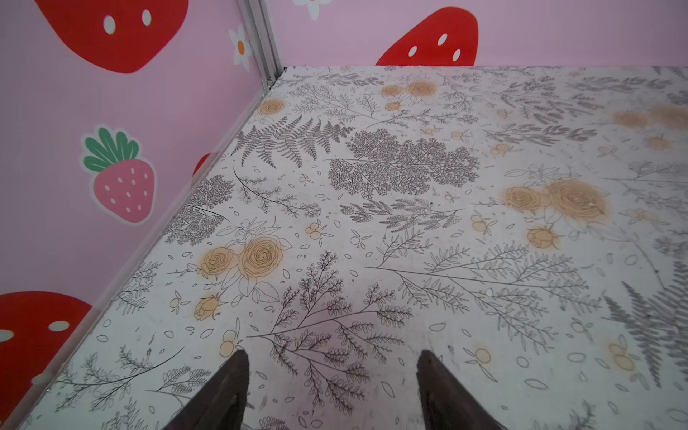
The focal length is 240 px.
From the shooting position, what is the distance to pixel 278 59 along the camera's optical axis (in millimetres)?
452

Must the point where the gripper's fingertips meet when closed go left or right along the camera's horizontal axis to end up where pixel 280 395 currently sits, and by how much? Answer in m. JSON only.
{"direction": "left", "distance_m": 0.034}

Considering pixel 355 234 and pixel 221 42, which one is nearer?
pixel 355 234

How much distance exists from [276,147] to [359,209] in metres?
0.142

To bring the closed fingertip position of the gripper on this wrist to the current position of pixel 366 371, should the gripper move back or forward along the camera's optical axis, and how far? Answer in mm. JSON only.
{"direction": "forward", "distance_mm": 63}

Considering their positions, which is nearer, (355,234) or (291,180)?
(355,234)

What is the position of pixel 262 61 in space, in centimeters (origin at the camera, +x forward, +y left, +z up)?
(44.3, 13.3, 28.3)

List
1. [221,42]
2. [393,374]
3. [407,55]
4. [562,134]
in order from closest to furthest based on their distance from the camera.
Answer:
[393,374], [562,134], [221,42], [407,55]

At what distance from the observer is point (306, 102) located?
35.5 cm

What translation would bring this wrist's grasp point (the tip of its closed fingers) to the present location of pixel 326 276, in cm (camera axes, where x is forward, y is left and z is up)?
(10.4, 0.6, 1.2)

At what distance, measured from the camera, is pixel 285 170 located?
0.907 ft

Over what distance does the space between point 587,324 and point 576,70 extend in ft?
1.115

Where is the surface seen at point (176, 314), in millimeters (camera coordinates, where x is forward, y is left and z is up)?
(194, 128, -68)

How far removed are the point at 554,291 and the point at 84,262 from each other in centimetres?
40.6

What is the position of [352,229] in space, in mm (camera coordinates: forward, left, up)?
(221, -17, -4)

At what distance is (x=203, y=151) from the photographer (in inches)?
13.67

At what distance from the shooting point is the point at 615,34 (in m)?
0.318

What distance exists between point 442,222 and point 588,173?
0.148 m

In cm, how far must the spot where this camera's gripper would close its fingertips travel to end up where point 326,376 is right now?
7.6

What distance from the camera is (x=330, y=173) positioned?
0.872ft

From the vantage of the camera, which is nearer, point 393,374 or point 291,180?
point 393,374

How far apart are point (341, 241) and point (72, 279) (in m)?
0.257

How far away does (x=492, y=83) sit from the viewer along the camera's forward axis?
325mm

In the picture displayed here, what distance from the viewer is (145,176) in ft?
0.913

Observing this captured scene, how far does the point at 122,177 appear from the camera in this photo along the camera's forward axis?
0.839 ft

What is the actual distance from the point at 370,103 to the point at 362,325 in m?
0.280

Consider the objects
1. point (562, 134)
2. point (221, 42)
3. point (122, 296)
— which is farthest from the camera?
point (221, 42)
